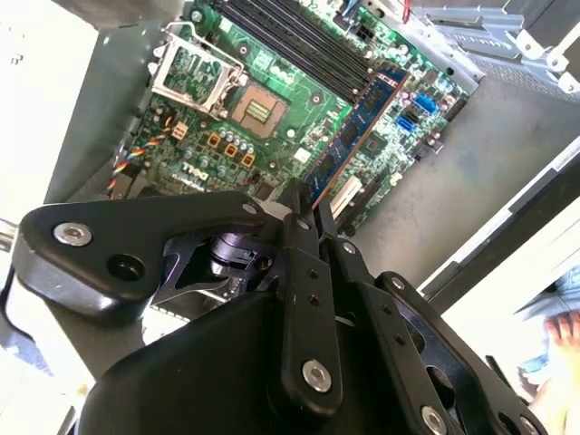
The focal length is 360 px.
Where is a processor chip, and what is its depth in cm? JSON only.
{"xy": [258, 112], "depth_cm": 32.7}
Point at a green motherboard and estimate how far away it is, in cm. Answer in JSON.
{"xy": [260, 138], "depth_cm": 33.7}
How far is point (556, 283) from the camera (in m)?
0.998
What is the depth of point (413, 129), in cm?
34.2
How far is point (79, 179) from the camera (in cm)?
26.2
